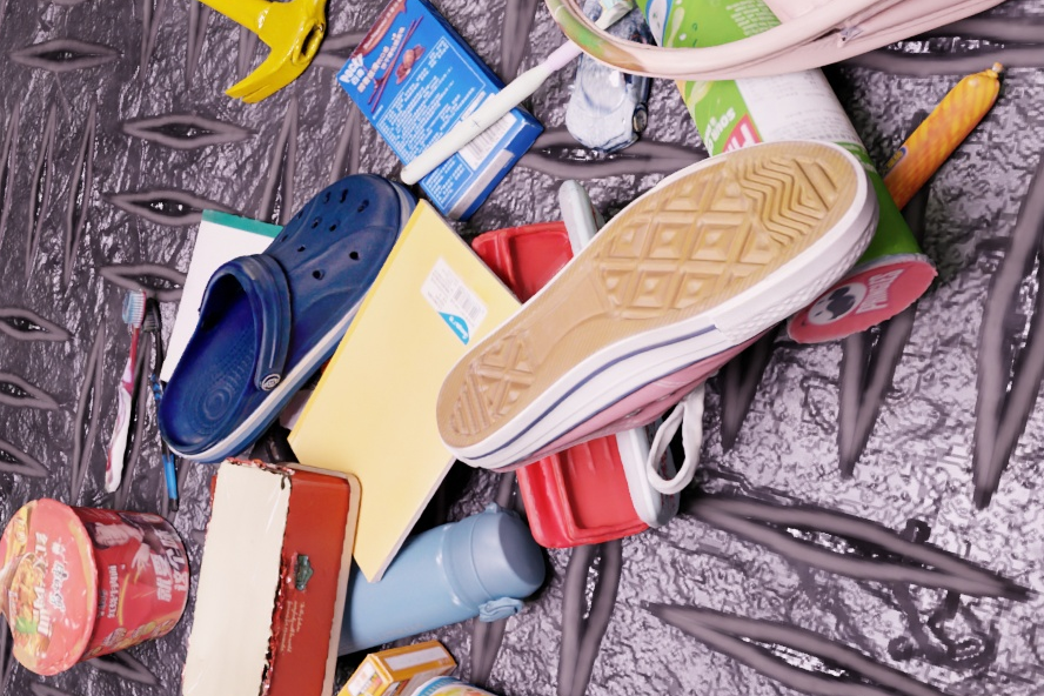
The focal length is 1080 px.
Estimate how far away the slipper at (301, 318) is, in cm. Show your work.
Opposite edges: (356, 175), (189, 460)
Actual span across the view ≈ 23.3 cm
Apparent span = √((356 - 189)² + (460 - 175)²) = 330 px
Depth = focal length × actual span / apparent span = 1080 × 23.3 / 330 = 76.3 cm
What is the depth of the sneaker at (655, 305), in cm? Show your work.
Opposite edges: (454, 455), (850, 154)
Actual span across the view ≈ 24.3 cm
Apparent span = √((850 - 454)² + (455 - 154)²) = 497 px
Depth = focal length × actual span / apparent span = 1080 × 24.3 / 497 = 52.8 cm
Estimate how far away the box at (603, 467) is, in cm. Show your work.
Opposite edges: (513, 226), (617, 540)
Actual span across the view ≈ 19.1 cm
Apparent span = √((617 - 513)² + (540 - 226)²) = 331 px
Depth = focal length × actual span / apparent span = 1080 × 19.1 / 331 = 62.3 cm
